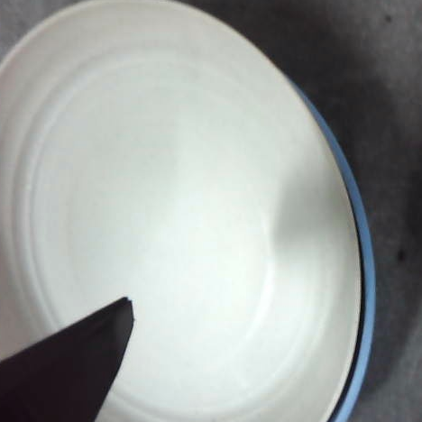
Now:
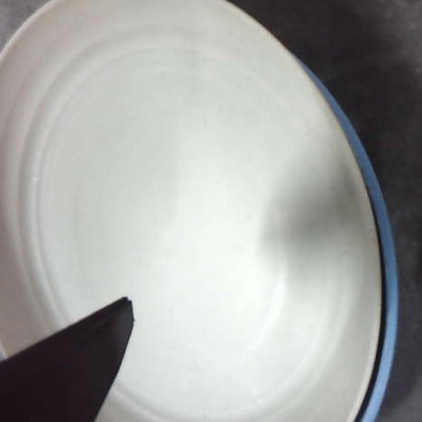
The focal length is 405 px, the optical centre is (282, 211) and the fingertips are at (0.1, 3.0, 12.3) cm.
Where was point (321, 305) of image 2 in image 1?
[307, 298]
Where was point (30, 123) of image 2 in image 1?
[26, 130]
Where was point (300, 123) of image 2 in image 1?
[287, 132]
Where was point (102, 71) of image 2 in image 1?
[99, 84]
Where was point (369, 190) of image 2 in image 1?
[349, 192]
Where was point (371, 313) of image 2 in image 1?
[352, 305]
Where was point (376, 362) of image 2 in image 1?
[356, 351]
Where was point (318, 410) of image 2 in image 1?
[305, 398]
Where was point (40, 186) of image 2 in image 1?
[34, 193]
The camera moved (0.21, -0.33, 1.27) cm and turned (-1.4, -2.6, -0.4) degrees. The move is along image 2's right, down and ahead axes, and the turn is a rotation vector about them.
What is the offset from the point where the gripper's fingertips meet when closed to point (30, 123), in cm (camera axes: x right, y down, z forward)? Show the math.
Same point in image 1: (26, 130)
Lens distortion: small
Corrected for the turn = (26, 130) rotated by (1.4, 2.6, 0.4) degrees = (50, 120)
Shift in x = 50 − 30 = 20 px
Pixels from centre = 50 − 282 = -232 px
Depth = (focal length × move right − pixels from centre × move ahead) ÷ shift = (405 × 0.21 − (-232) × 1.27) ÷ 20 = (85.05 − (-294.64)) ÷ 20 = 379.69 ÷ 20 = 19.0 cm
Right of the camera = (x − centre x) × depth ÷ focal length = (30 − 282) × 19.0 ÷ 405 = -11.8 cm
Down from the camera = (y − centre y) × depth ÷ focal length = (123 − 211) × 19.0 ÷ 405 = -4.1 cm
From the fingertips = (right, down, depth) − fingertips = (-11.8, -4.1, 19.0) − (0.1, 3.0, 12.3) = (-11.9, -7.1, 6.7) cm
Between the fingers? no
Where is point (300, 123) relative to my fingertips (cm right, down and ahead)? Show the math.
Same point in image 1: (287, 132)
Lens distortion: small
Corrected for the turn = (287, 132) rotated by (1.4, 2.6, 0.4) degrees = (306, 122)
Shift in x = 306 − 300 = 6 px, too small to triangulate
Estimated depth ≈ 13.9 cm
Right of the camera = (x − centre x) × depth ÷ focal length = (300 − 282) × 13.9 ÷ 405 = 0.6 cm
Down from the camera = (y − centre y) × depth ÷ focal length = (123 − 211) × 13.9 ÷ 405 = -3.0 cm
From the fingertips = (right, down, depth) − fingertips = (0.6, -3.0, 13.9) − (0.1, 3.0, 12.3) = (0.5, -6.0, 1.6) cm
Between the fingers? no
